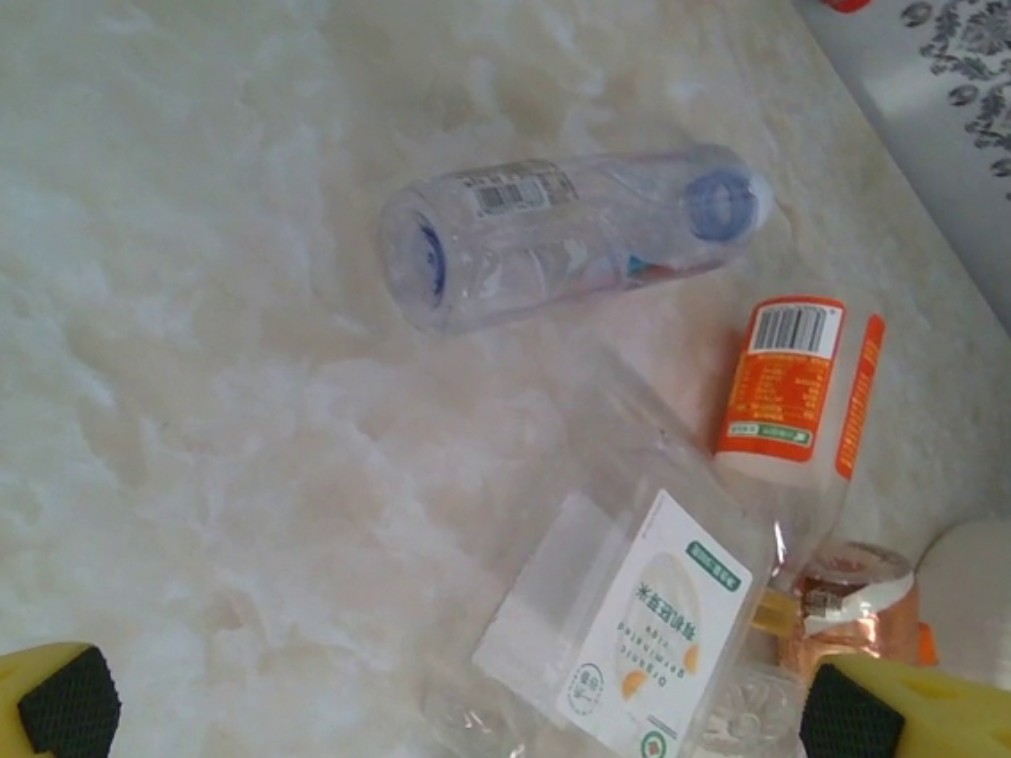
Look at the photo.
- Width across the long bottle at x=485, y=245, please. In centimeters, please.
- 4.7 centimeters
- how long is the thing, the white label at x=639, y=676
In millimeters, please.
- 85 millimeters
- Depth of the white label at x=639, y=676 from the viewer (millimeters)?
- 245 millimeters
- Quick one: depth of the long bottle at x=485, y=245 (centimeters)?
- 22.3 centimeters
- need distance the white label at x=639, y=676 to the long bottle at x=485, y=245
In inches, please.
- 6.2 inches
